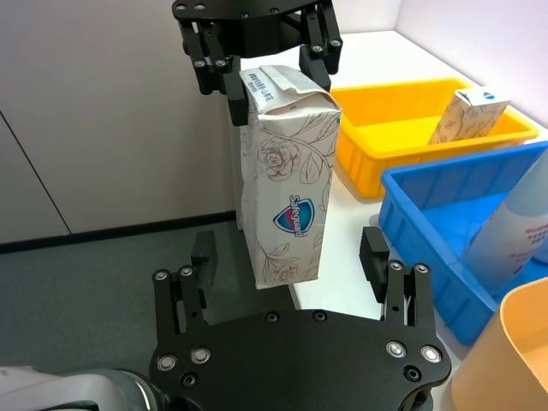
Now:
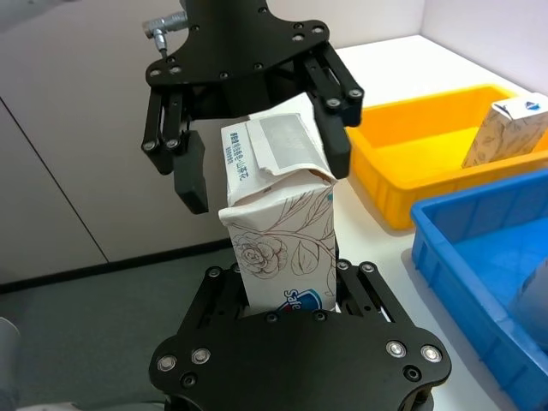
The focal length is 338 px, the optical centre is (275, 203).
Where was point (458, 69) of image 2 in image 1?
[428, 65]
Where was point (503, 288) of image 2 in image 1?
[454, 248]
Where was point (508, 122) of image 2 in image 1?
[467, 107]
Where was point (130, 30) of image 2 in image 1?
out of view
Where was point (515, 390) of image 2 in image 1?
[456, 324]
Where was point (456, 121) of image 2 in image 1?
[424, 109]
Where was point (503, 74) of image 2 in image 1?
[466, 73]
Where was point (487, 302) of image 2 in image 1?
[441, 250]
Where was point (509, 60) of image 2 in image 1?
[472, 60]
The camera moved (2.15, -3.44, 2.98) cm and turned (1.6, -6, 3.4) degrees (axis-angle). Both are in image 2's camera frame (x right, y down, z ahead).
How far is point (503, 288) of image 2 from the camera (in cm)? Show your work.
In image 1: (454, 248)
Lens distortion: small
With the camera's turn undone = (454, 248) rotated by (-1.6, 6, -3.4) degrees = (506, 248)
Disparity in y = 248 - 288 = -40 px
Pixels from centre = 248 - 203 = 45 px
Depth = (focal length * move down - pixels from centre * move ahead) / disparity = (338 * (-3.44) - 45 * 2.98) / (-40) = (-1162.72 - 134.1) / (-40) = -1296.82 / (-40) = 32.4 cm
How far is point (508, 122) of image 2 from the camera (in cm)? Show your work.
In image 1: (467, 107)
Lens distortion: small
With the camera's turn undone = (467, 107) rotated by (-1.6, 6, -3.4) degrees = (509, 98)
Disparity in y = 98 - 122 = -24 px
Pixels from centre = 98 - 203 = -105 px
Depth = (focal length * move down - pixels from centre * move ahead) / disparity = (338 * (-3.44) - (-105) * 2.98) / (-24) = (-1162.72 - (-312.9)) / (-24) = -849.82 / (-24) = 35.4 cm
